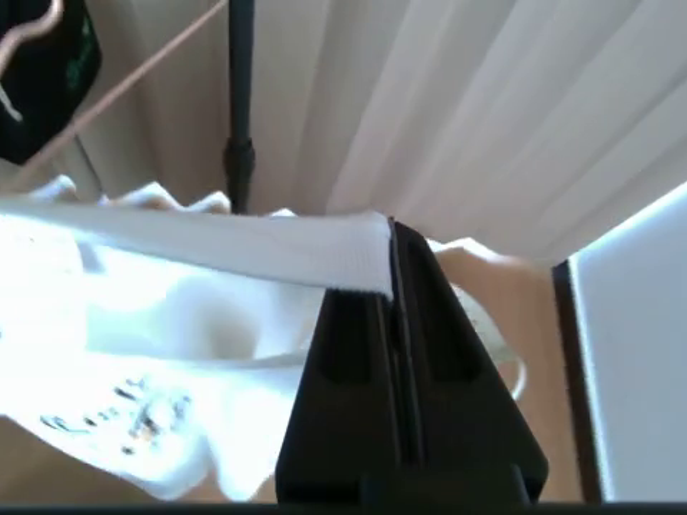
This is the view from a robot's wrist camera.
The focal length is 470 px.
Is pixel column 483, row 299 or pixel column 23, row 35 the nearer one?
Pixel column 23, row 35 is nearer.
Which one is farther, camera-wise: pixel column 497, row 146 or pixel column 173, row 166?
The farther one is pixel column 173, row 166.
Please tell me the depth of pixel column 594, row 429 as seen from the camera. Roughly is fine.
Maybe 129 centimetres.
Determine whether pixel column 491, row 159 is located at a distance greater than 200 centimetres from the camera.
nope
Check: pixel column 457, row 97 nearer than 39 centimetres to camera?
nope
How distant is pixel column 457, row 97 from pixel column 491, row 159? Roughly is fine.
It's about 22 centimetres.
